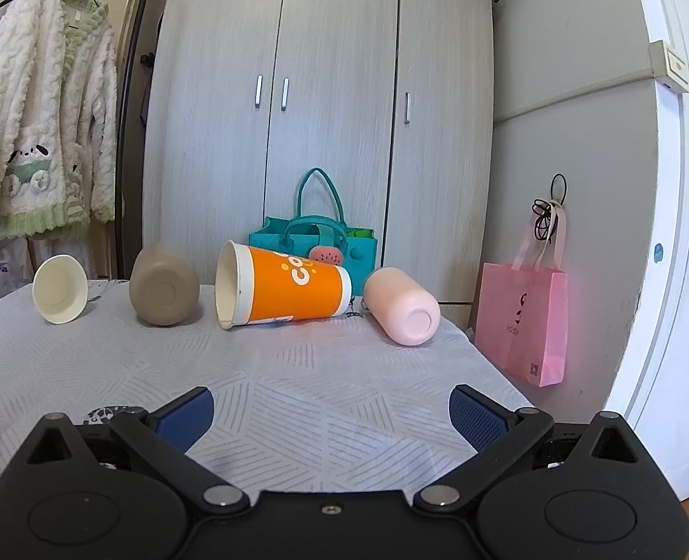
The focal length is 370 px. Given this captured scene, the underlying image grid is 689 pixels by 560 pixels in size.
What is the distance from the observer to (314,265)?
15.33 inches

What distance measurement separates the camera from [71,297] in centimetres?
32.6

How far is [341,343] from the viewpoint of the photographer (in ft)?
1.149

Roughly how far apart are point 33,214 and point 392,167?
930 millimetres

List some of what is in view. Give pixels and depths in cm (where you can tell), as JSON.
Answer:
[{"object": "teal bag", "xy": [314, 240], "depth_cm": 82.1}, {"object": "pink tumbler", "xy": [402, 306], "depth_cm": 34.4}, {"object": "brown tumbler", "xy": [164, 292], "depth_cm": 32.3}, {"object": "white door", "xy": [687, 349]}, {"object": "pink paper bag", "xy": [525, 318], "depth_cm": 79.2}, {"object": "table", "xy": [301, 382], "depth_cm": 26.7}]

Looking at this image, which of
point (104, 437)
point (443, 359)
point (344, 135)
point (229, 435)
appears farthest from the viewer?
point (344, 135)

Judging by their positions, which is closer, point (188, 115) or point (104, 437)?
point (104, 437)

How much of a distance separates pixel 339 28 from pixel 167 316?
96.1cm

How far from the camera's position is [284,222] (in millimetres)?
925

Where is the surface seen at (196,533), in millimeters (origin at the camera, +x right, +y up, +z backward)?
(-23, -39, -43)

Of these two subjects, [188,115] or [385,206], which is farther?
[385,206]

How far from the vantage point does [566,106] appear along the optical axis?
0.728 m

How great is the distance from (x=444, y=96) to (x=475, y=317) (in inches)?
28.26

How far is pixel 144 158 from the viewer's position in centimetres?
86.7

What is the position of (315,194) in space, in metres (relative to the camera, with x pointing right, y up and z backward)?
(-0.078, 0.236, -0.987)

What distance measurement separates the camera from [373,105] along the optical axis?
96.4cm

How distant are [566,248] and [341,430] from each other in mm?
778

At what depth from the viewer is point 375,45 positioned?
0.916 metres
